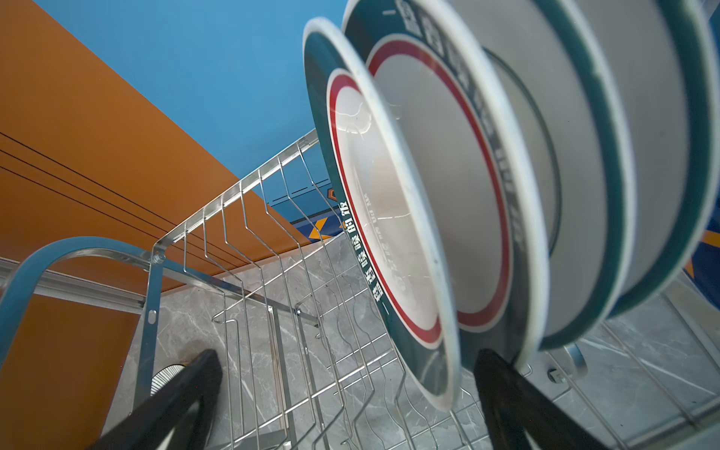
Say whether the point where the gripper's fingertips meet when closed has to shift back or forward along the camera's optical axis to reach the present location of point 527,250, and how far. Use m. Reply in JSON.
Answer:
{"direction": "back", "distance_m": 0.029}

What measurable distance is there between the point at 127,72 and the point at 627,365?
694 mm

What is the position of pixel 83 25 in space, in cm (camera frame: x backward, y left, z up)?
(-25.2, 27.0, 18.2)

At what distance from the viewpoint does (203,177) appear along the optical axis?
0.433 meters

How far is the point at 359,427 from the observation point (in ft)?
1.322

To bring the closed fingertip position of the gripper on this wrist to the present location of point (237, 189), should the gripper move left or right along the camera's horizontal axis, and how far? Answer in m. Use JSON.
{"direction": "left", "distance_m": 0.118}

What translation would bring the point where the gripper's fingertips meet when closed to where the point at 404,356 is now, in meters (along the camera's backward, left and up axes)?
(-0.073, -0.034, -0.034)

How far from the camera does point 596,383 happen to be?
32.3 centimetres

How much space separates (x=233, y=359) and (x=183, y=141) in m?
0.432

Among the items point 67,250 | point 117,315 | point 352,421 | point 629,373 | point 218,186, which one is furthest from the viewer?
point 117,315

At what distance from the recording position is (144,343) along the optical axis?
20.6 cm

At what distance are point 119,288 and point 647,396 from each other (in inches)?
44.24

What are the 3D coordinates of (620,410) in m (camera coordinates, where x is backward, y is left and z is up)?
(-0.306, -0.325, -0.215)

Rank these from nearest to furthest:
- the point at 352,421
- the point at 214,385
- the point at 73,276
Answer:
1. the point at 214,385
2. the point at 352,421
3. the point at 73,276

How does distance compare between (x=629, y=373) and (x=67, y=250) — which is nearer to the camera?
(x=67, y=250)

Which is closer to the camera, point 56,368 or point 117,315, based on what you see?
point 56,368

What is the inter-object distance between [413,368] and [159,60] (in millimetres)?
380

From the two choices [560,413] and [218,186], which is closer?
[560,413]

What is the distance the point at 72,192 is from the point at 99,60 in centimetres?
27.1

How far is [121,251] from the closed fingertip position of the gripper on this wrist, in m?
0.248

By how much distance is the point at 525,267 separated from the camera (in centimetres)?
7.0

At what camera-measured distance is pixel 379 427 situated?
392 millimetres

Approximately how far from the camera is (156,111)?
333 millimetres

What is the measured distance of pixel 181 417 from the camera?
0.076m

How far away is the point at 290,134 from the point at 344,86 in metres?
0.269

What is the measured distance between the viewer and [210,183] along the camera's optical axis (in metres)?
0.443

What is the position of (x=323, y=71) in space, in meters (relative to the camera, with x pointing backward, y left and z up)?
(-0.142, 0.016, 0.078)
